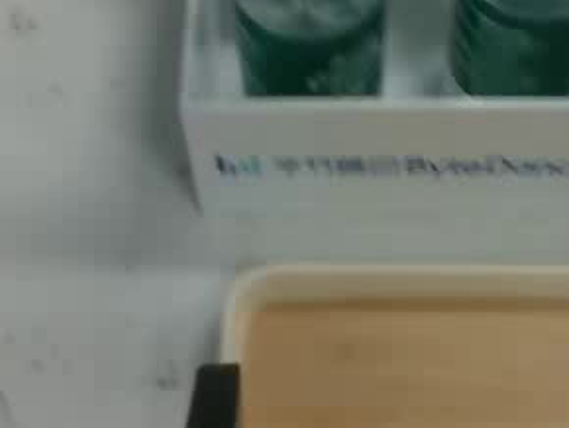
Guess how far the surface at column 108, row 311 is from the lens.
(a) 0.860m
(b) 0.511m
b
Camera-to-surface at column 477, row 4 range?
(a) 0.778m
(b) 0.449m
b
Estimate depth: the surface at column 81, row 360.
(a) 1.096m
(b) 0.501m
b
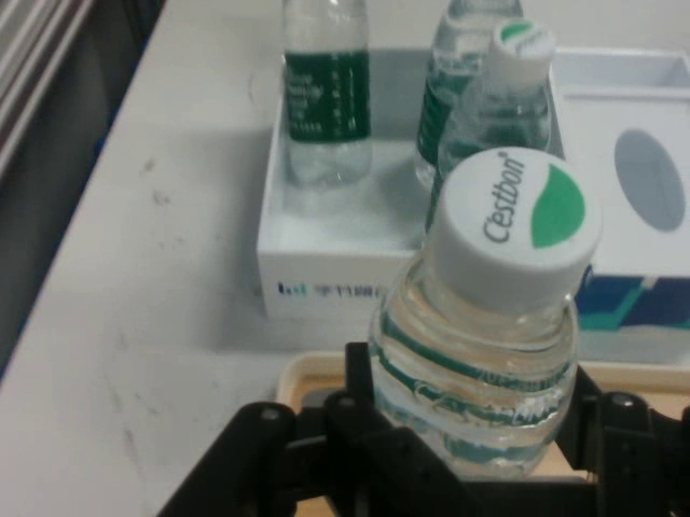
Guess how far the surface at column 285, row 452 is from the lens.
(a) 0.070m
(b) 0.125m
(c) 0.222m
b
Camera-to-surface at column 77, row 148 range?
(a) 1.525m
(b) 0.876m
b
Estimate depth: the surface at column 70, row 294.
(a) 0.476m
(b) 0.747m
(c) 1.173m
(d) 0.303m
a
